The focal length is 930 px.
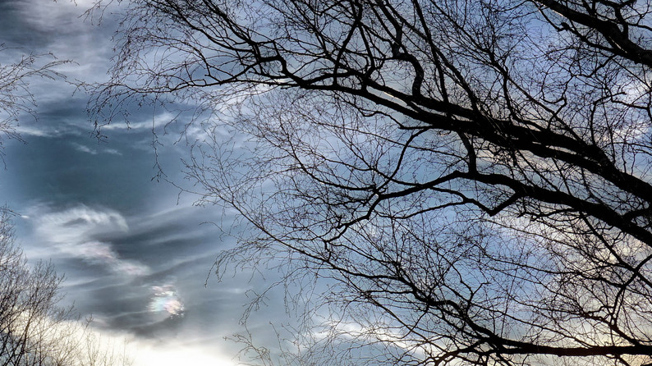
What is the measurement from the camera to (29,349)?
14724 millimetres

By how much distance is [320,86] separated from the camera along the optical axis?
19.9ft

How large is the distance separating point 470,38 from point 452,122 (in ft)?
1.89

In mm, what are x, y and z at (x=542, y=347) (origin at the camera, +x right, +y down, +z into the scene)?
(1436, 1109, 6338)

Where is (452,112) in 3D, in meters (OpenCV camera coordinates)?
(0.76, -0.42, 5.80)

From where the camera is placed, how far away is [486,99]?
5.77 meters

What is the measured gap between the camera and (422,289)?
6.24 m

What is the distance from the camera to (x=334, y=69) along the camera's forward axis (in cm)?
605

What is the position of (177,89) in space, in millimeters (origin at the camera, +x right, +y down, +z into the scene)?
(-978, -613, 6086)

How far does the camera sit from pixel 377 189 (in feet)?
21.1

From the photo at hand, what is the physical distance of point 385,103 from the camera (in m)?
6.17

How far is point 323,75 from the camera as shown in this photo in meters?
6.08

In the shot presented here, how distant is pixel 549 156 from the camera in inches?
232
